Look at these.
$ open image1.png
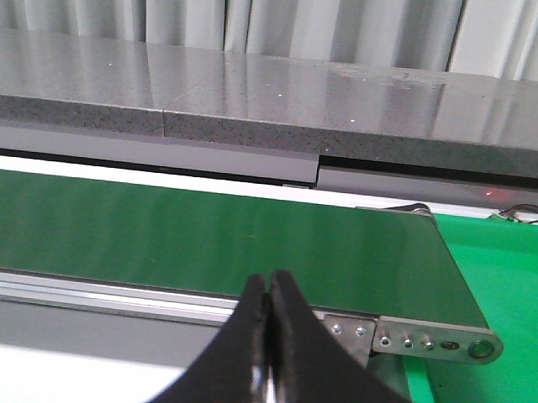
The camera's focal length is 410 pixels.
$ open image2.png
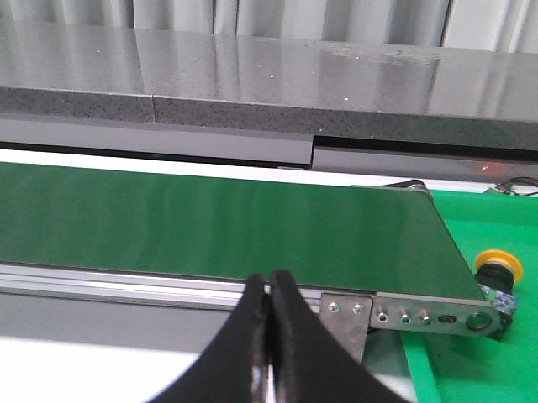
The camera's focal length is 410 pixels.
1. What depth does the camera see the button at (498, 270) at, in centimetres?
I'd estimate 36.3 cm.
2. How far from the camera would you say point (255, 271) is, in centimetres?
About 29.3 cm.
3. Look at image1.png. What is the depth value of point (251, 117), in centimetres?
59.2 cm.
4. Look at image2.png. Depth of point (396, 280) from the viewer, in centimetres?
The depth is 28.7 cm.
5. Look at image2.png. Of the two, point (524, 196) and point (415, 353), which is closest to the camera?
Point (415, 353) is closer to the camera.
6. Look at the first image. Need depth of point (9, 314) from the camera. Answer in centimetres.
35.3 cm.
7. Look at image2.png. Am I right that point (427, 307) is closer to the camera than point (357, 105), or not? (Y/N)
Y
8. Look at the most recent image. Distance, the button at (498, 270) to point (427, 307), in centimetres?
approx 13.1 cm
